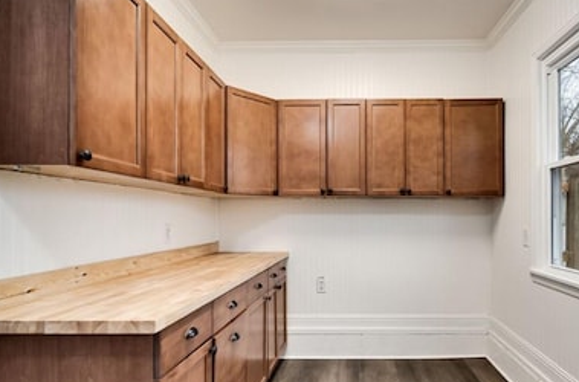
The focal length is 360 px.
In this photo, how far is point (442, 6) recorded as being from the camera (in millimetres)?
2593

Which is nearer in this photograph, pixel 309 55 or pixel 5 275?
pixel 5 275

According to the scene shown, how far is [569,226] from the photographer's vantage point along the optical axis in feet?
6.35

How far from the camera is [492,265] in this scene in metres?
2.84

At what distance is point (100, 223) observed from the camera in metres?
1.98

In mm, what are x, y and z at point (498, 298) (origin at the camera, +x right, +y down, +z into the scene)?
(1748, 898, 2675)

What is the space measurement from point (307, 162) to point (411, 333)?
1.74 meters

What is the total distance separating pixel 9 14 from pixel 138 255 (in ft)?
4.20

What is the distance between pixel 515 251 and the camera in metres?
2.44

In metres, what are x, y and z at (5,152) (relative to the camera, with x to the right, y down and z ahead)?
(-0.93, -0.12, 1.41)

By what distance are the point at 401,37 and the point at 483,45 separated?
0.75m

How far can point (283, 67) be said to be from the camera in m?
3.38

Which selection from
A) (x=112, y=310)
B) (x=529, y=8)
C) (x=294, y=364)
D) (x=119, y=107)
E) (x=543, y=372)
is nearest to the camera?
(x=112, y=310)

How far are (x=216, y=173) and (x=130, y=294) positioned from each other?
3.85 feet

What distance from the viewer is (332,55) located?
3294 mm

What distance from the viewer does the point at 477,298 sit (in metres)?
2.90

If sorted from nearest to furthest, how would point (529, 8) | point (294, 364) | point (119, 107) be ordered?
point (119, 107), point (529, 8), point (294, 364)

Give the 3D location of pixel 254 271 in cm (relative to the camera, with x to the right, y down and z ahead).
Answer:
(-18, 49, 219)

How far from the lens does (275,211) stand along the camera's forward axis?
3.30 m

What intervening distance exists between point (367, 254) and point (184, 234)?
1.52 metres

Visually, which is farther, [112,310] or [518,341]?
[518,341]

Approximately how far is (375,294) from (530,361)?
1299mm

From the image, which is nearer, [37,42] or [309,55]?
[37,42]
